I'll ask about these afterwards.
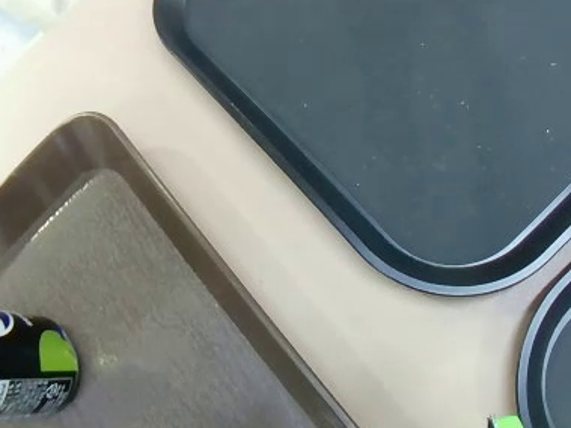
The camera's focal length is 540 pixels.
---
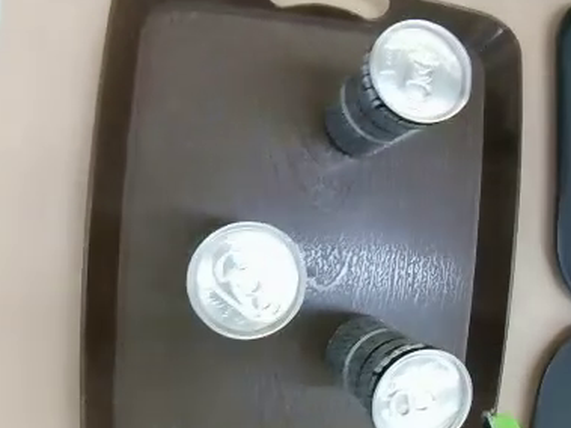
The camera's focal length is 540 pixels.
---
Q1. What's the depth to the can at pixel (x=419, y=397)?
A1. About 0.248 m.

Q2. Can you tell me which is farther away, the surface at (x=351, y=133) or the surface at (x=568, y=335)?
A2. The surface at (x=568, y=335).

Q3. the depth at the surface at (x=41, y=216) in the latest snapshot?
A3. About 0.337 m.

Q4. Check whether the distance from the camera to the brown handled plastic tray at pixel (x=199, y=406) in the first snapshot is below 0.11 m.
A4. No.

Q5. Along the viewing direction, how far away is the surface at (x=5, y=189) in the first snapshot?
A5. About 0.273 m.

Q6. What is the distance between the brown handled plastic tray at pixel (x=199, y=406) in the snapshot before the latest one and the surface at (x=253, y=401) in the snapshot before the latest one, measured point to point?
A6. About 0.027 m.

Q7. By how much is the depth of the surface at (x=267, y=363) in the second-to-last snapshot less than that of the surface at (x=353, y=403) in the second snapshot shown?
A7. 0.123 m.

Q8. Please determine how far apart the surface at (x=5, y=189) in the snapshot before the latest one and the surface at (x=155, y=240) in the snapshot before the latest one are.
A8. About 0.094 m.

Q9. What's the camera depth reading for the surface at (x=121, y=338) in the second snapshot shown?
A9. About 0.341 m.

